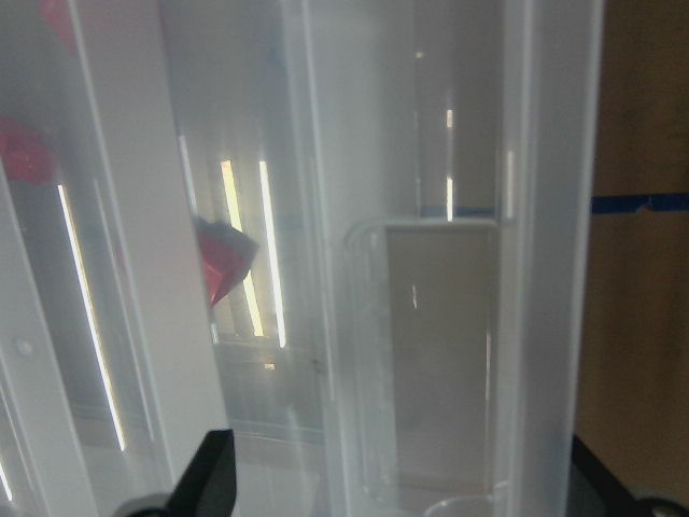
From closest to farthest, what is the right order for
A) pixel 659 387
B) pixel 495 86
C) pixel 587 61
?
pixel 587 61 → pixel 495 86 → pixel 659 387

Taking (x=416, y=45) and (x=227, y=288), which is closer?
(x=416, y=45)

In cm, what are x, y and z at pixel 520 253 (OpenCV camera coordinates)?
(9.8, -0.1, 28.9)

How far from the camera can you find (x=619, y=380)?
0.999ft

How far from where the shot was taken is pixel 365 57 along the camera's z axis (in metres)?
0.28

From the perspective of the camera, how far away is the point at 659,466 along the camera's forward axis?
1.036 feet

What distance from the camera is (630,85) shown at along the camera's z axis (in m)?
0.26

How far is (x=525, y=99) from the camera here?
0.26m

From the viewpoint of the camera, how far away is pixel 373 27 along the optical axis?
0.892 ft

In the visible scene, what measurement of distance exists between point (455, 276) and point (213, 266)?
0.16 meters

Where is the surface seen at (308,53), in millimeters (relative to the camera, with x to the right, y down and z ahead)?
(-24, -115, 284)

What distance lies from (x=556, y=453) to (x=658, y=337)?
0.20 metres

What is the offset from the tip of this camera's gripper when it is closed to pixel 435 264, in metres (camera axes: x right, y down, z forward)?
(0.041, -0.054, 0.146)

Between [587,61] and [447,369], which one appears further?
[447,369]

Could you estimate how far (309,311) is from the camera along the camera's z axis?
0.33 m

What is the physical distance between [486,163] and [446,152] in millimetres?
23

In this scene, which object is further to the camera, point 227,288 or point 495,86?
point 227,288

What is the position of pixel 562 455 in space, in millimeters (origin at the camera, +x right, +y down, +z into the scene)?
(55, 52, 128)

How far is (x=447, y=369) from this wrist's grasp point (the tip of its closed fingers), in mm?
173

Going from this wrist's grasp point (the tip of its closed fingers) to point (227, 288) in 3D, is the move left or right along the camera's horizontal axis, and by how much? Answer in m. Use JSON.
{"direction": "left", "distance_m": 0.095}

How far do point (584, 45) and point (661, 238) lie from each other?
0.372ft

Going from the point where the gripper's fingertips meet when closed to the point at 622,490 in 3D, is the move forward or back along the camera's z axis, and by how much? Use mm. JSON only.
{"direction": "back", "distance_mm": 48}

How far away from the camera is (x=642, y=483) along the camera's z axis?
0.32 meters

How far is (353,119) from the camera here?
0.29 m

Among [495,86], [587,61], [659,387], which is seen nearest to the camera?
[587,61]

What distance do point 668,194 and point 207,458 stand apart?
0.865 feet

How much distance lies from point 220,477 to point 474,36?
0.24 metres
